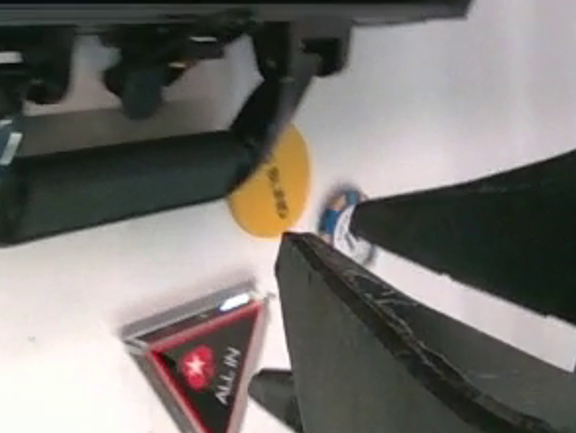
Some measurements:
farther target (the spot at pixel [569, 99], the spot at pixel [14, 199])	The spot at pixel [569, 99].
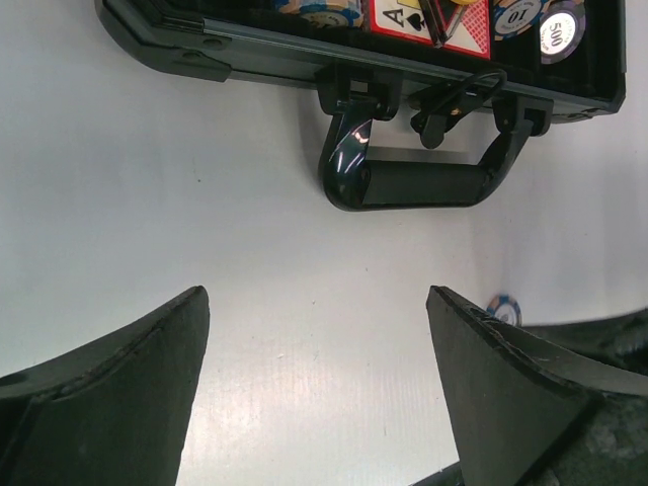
farther target (the spot at pixel [313, 338], the spot at pixel [619, 152])	The spot at pixel [619, 152].
